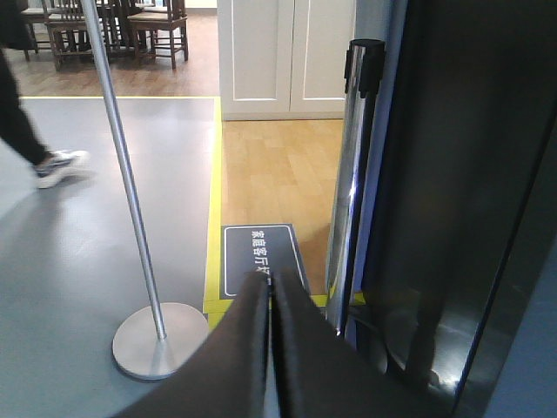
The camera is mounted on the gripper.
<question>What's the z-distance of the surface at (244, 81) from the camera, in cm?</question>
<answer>The surface at (244, 81) sits about 287.5 centimetres away.</answer>
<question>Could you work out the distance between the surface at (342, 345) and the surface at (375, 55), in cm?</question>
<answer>I get 79.4 centimetres.</answer>
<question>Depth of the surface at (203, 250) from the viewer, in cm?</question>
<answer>Its depth is about 165.1 centimetres.</answer>
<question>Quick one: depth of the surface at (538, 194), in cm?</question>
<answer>Estimated at 60.4 centimetres.</answer>
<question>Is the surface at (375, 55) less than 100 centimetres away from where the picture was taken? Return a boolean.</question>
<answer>True</answer>
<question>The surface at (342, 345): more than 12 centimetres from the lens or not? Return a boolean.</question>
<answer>False</answer>
